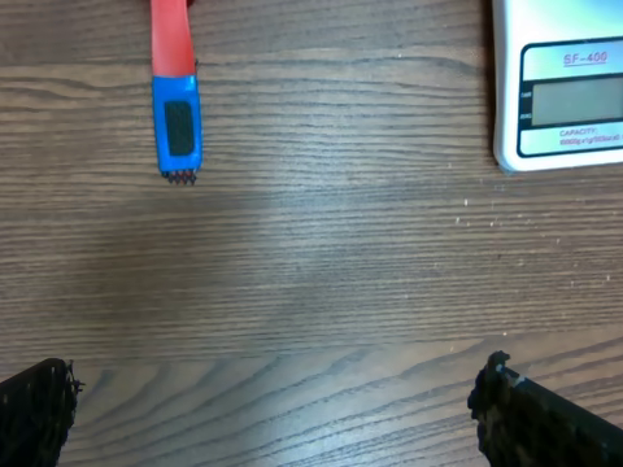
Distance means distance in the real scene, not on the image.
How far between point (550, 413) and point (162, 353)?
0.638 ft

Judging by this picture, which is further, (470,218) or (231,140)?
(470,218)

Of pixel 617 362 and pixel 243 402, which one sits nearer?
pixel 243 402

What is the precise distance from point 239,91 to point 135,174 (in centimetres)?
6.9

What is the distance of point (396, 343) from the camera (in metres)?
0.241

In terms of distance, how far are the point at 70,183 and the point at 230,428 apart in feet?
0.520

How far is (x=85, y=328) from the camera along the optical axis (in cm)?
21.6

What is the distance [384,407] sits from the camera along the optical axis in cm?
24.4

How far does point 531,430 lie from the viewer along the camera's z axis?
81 millimetres

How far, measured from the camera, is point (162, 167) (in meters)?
0.207

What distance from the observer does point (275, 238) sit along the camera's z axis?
0.226 metres

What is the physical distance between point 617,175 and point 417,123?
121 millimetres

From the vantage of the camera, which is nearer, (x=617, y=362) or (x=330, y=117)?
(x=330, y=117)

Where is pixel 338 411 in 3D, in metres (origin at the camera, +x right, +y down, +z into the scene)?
(0.015, 0.101, 0.240)

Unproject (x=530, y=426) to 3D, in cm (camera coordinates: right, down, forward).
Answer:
(4.1, 3.6, 8.1)

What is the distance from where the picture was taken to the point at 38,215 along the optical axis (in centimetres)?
20.8

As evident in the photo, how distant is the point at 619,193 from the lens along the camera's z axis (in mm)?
252
